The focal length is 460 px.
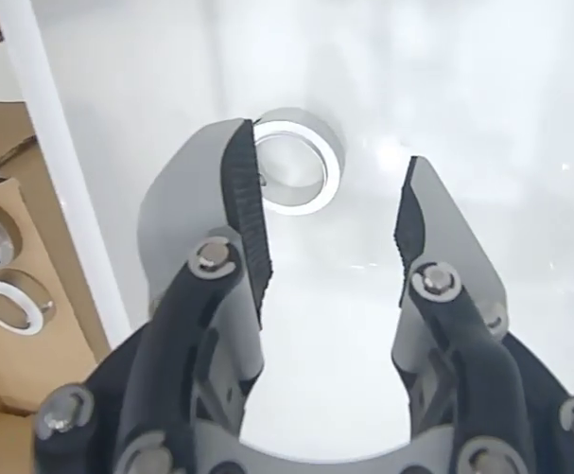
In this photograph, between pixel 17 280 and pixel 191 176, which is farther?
pixel 17 280

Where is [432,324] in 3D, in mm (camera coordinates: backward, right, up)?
(-84, 27, -16)

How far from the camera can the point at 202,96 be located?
0.204 metres

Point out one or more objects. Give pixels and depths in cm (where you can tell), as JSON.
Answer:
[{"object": "metal ring", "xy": [328, 182]}, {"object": "table", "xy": [486, 43], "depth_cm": 15.9}]

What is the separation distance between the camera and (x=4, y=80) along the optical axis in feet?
0.745

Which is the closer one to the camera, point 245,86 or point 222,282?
point 222,282

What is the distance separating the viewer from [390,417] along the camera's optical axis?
0.317 metres

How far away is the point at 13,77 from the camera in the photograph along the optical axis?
0.736ft

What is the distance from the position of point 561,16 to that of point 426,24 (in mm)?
49

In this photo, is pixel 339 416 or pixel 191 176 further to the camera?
pixel 339 416

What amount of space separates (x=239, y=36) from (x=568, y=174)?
6.03 inches

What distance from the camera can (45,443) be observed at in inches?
3.00

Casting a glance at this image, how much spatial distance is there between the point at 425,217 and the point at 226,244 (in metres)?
0.047

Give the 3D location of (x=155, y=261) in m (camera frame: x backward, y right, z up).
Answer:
(-0.099, -0.028, -0.005)

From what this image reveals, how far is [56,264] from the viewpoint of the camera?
0.672 feet

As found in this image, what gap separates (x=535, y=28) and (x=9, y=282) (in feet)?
1.104

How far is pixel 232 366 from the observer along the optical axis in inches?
3.63

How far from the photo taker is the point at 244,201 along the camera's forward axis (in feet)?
0.377
